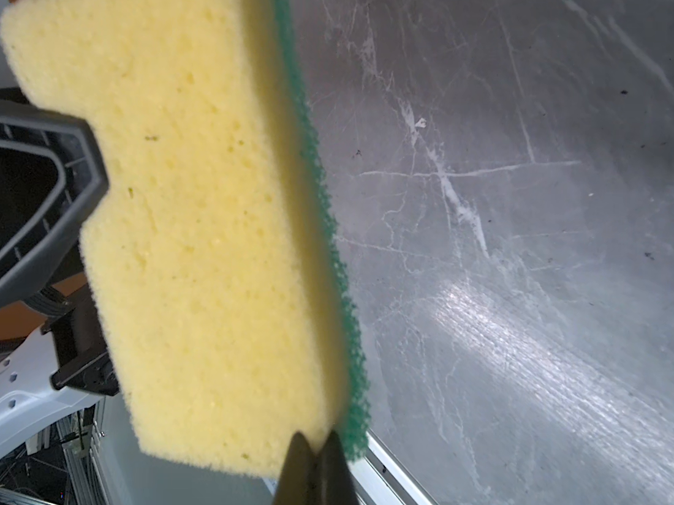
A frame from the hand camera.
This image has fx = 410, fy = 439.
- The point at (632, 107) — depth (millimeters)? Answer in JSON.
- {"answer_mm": 183}
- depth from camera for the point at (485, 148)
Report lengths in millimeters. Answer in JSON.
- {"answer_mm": 229}
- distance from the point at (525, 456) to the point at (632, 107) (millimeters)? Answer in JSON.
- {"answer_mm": 169}
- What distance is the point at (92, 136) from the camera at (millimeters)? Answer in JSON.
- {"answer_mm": 94}
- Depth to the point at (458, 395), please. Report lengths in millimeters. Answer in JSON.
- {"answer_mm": 255}
